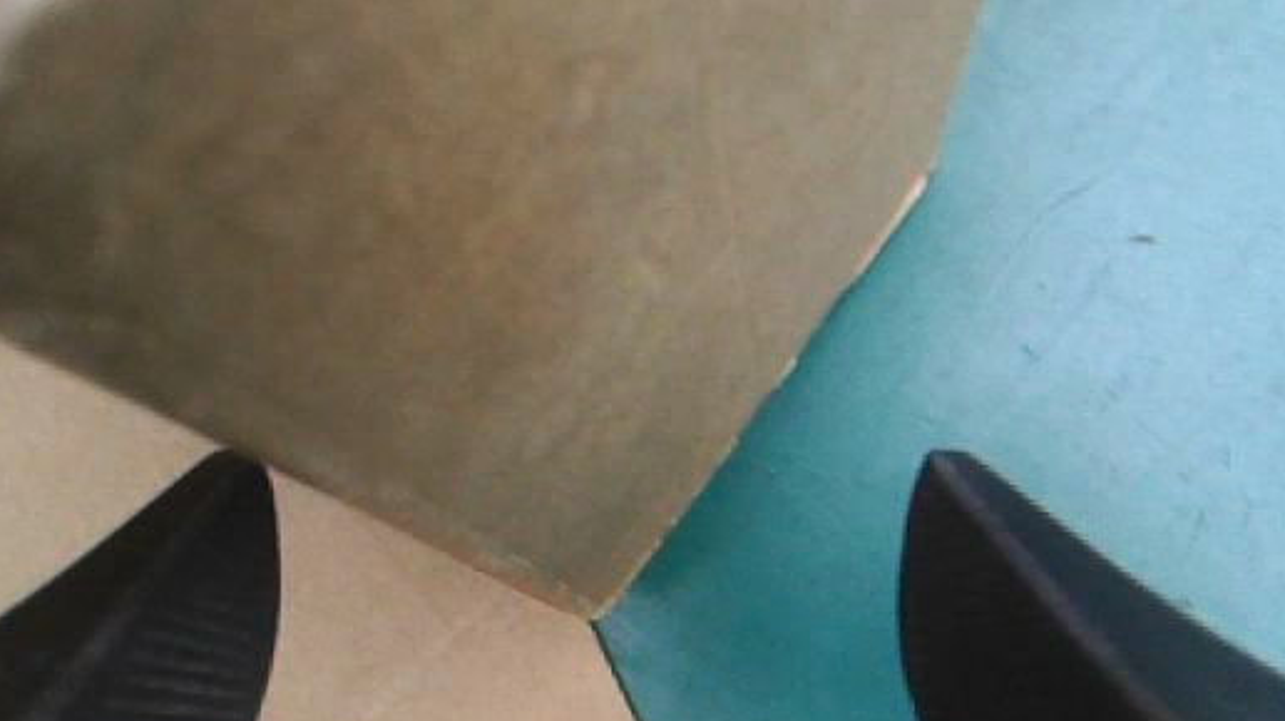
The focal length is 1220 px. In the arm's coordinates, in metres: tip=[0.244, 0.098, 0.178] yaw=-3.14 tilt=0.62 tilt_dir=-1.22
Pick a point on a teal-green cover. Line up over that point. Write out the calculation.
Teal-green cover: at (1166, 175)
Going straight down, the gripper lands at: (709, 519)
Error right in the image ≈ 0.080 m
Error up in the image ≈ 0.061 m
Image right, in the arm's axes = (cos(yaw), sin(yaw)) = (cos(-3.14), sin(-3.14)) = (-1.000, -0.002)
Image up, in the arm's axes = (-sin(yaw), cos(yaw)) = (0.002, -1.000)
Move = error right × image right + error up × image up = 0.080 × (-1.000, -0.002) + 0.061 × (0.002, -1.000) = (-0.080, -0.061) m
Target = tip + move = (0.244, 0.098) + (-0.080, -0.061) = (0.164, 0.037) m
Distance to move = √((-0.080)² + (-0.061)²) = 0.101 m
Lined up already (within 0.02 m)? 0.101 ≥ 0.02, so no
